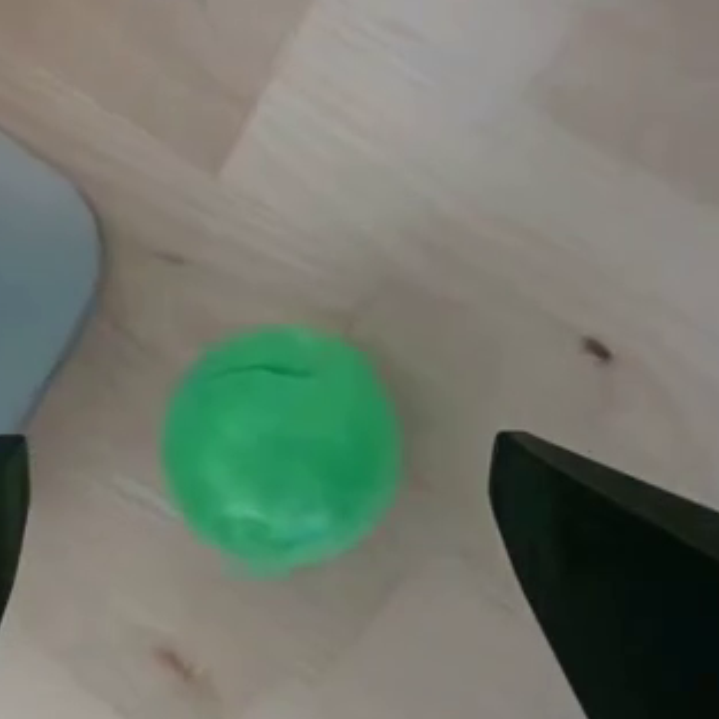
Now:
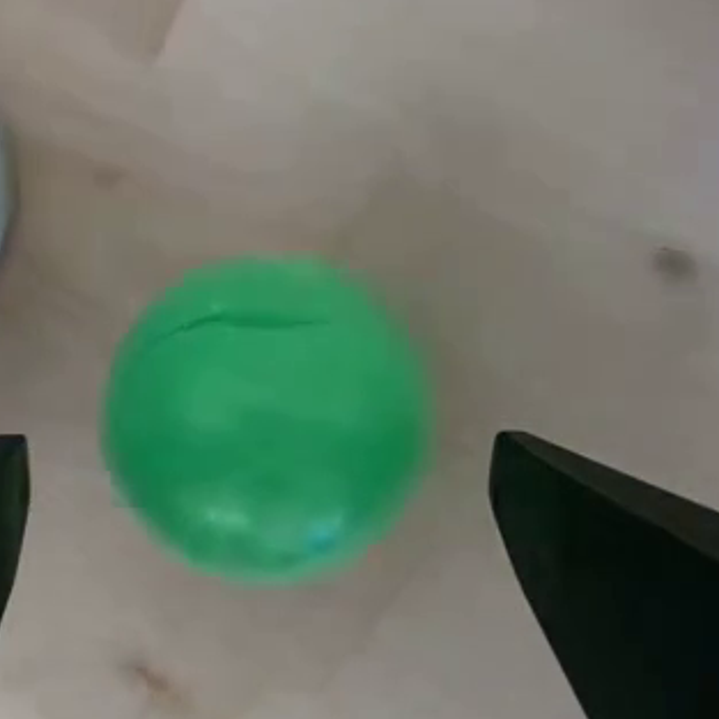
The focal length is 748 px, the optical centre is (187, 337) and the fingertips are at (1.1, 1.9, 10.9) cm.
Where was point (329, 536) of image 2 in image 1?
[318, 528]
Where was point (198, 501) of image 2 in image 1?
[225, 499]
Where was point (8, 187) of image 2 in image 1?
[99, 265]
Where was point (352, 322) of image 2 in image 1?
[344, 373]
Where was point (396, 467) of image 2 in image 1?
[367, 478]
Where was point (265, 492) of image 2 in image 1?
[273, 494]
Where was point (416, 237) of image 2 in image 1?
[406, 318]
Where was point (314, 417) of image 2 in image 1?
[309, 435]
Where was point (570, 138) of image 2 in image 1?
[524, 253]
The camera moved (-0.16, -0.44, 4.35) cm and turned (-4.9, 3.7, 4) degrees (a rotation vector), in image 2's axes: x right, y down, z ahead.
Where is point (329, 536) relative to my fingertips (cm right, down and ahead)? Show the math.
Match in image 1: (318, 528)
Lens distortion: small
Corrected for the turn = (318, 528) rotated by (4.9, -3.7, -4) degrees = (277, 452)
Disparity in y = 452 - 536 = -84 px
Pixels from centre = 452 - 337 = 115 px
Depth = (focal length * move down - pixels from centre * move ahead) / disparity = (748 * (-0.44) - 115 * 4.35) / (-84) = (-329.12 - 500.25) / (-84) = -829.37 / (-84) = 9.9 cm
Right of the camera = (x - centre x) * depth / focal length = (329 - 187) * 9.9 / 748 = 1.9 cm
Down from the camera = (y - centre y) * depth / focal length = (536 - 337) * 9.9 / 748 = 2.6 cm
Offset = (right, down, depth) - fingertips = (1.9, 2.6, 9.9) - (1.1, 1.9, 10.9) = (0.8, 0.7, -1.0) cm
Is that point where the fingertips would close? yes
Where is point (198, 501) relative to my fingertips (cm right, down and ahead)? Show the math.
Match in image 1: (225, 499)
Lens distortion: small
Corrected for the turn = (225, 499) rotated by (4.9, -3.7, -4) degrees = (185, 432)
Disparity in y = 432 - 501 = -69 px
Pixels from centre = 432 - 337 = 95 px
Depth = (focal length * move down - pixels from centre * move ahead) / disparity = (748 * (-0.44) - 95 * 4.35) / (-69) = (-329.12 - 413.25) / (-69) = -742.37 / (-69) = 10.8 cm
Right of the camera = (x - centre x) * depth / focal length = (198 - 187) * 10.8 / 748 = 0.2 cm
Down from the camera = (y - centre y) * depth / focal length = (501 - 337) * 10.8 / 748 = 2.4 cm
Offset = (right, down, depth) - fingertips = (0.2, 2.4, 10.8) - (1.1, 1.9, 10.9) = (-0.9, 0.5, -0.1) cm
Is that point where the fingertips would close? yes
